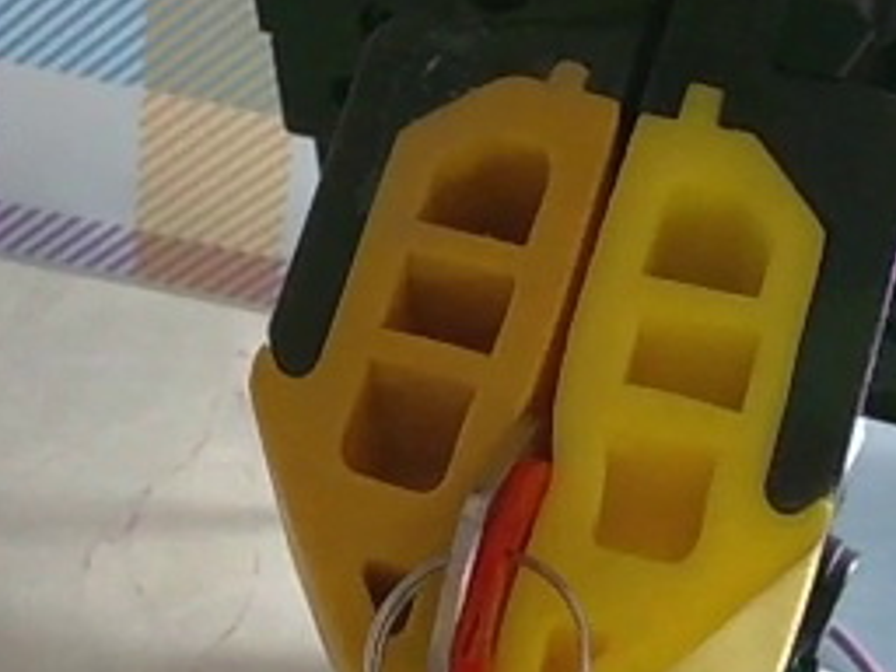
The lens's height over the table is 40.1 cm.
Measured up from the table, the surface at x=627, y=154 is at 34.8 cm.
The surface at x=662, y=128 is 35.1 cm above the table.
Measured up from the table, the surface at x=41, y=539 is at 0.0 cm.
